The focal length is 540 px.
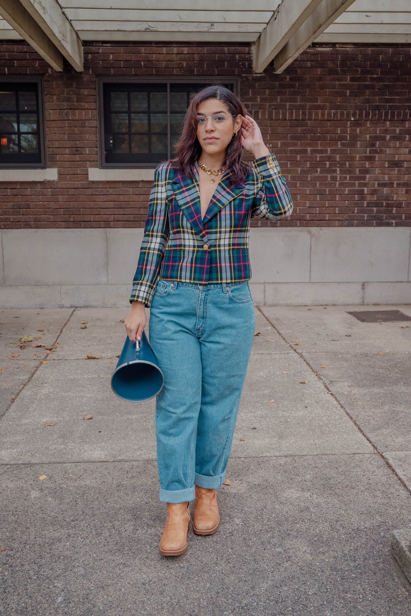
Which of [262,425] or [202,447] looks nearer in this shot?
[202,447]

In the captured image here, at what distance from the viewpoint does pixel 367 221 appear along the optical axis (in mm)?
7754

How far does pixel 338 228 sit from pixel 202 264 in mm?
5821

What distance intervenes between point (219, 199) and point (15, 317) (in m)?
5.42

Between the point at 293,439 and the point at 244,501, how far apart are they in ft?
2.79

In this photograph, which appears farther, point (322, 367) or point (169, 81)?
point (169, 81)

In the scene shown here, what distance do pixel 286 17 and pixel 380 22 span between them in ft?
5.41

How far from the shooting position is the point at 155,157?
24.9ft

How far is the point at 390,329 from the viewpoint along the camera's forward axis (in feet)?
21.1

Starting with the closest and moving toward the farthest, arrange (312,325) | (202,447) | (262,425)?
(202,447), (262,425), (312,325)

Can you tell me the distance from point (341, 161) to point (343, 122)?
0.52 metres

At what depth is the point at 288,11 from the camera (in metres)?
5.74

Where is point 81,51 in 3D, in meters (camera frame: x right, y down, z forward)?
(-1.63, -3.36, 7.08)

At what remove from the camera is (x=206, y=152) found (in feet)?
7.65

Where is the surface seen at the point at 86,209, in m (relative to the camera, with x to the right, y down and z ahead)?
(-1.65, -1.37, 7.48)

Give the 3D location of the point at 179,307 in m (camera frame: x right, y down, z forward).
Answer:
(-0.11, 0.00, 2.29)

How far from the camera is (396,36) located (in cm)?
722

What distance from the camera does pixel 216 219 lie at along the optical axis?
2.31m

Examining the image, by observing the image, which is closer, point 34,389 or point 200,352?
point 200,352

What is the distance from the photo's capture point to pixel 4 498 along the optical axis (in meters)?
2.81

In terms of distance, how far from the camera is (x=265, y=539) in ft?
8.07

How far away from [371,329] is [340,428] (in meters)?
2.97

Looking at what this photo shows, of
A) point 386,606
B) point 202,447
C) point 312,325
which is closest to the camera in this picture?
point 386,606
